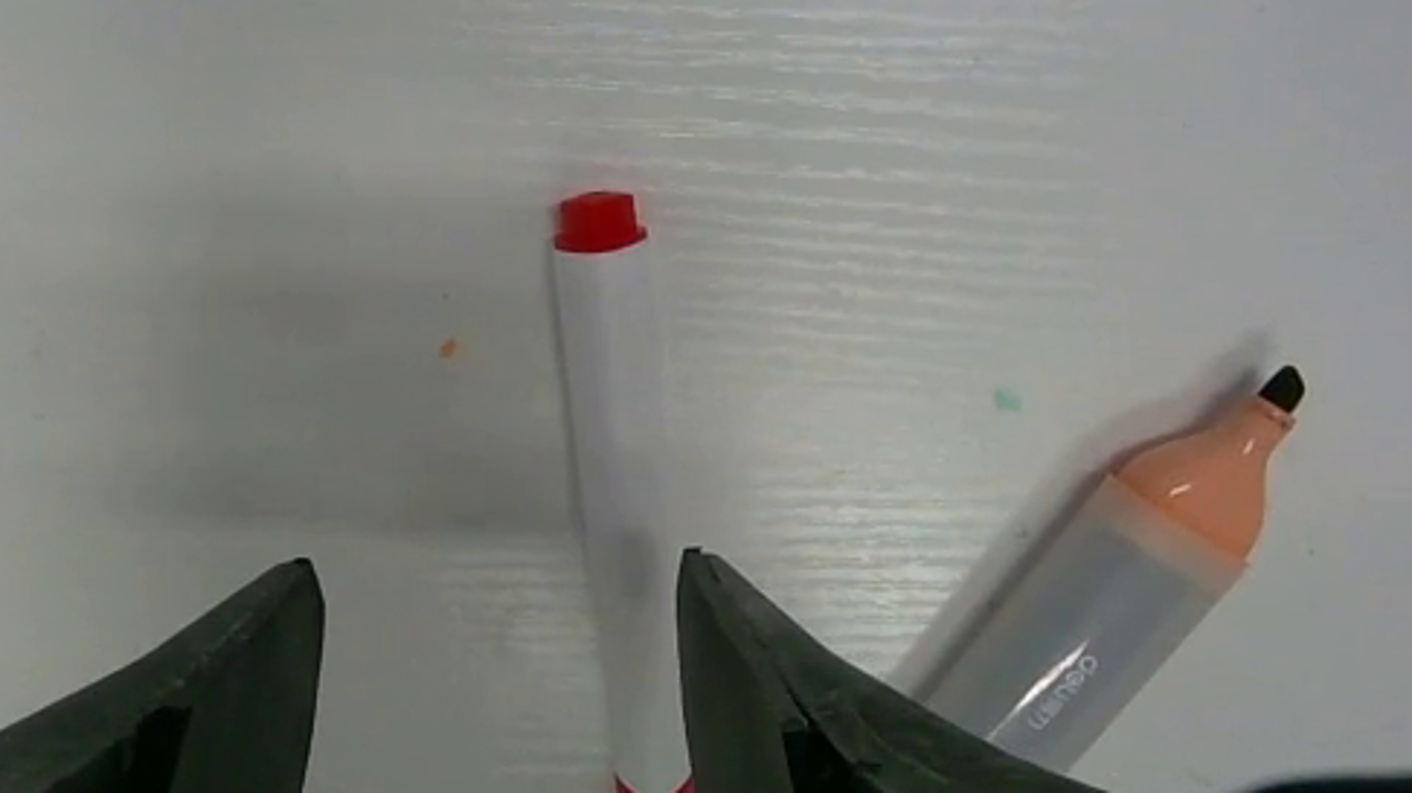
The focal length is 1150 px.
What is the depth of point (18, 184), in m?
0.16
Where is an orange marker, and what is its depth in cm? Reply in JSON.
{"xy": [1149, 556], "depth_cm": 16.4}
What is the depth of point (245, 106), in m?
0.16
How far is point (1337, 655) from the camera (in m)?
0.18
